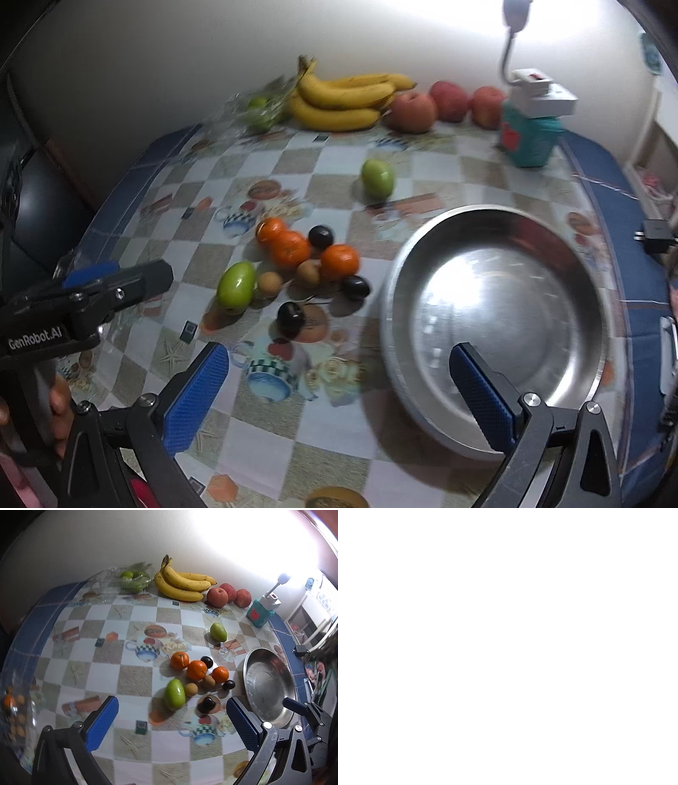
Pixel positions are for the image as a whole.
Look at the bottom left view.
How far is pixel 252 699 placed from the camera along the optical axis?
256 mm

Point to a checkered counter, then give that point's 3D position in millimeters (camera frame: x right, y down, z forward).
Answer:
[85,641], at (-207, -42, 260)

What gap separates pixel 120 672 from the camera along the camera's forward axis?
0.241 m

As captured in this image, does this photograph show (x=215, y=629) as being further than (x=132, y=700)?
Yes

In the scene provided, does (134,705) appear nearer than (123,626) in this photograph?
Yes

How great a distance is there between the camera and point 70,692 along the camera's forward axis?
0.198 m

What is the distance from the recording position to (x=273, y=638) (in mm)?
400

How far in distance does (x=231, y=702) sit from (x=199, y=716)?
0.469ft

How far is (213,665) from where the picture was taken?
28.5 centimetres

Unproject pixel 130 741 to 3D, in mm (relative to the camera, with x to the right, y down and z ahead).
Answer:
(-68, 140, 180)

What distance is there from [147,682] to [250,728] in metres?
0.202

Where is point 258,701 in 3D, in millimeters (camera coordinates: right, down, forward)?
(215, 105, 255)

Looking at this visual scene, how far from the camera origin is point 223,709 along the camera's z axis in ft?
0.777

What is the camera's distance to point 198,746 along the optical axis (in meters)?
0.193

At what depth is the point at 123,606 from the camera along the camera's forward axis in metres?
0.333

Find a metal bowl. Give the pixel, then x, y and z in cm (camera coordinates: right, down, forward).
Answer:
[268, 685], at (27.4, 7.6, 28.5)

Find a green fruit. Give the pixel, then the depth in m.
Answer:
(175, 696), 0.203 m

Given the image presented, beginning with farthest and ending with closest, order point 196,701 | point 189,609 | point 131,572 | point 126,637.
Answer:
point 131,572 → point 189,609 → point 126,637 → point 196,701

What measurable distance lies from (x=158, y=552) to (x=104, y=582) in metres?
0.226

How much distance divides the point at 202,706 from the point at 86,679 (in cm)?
23.2
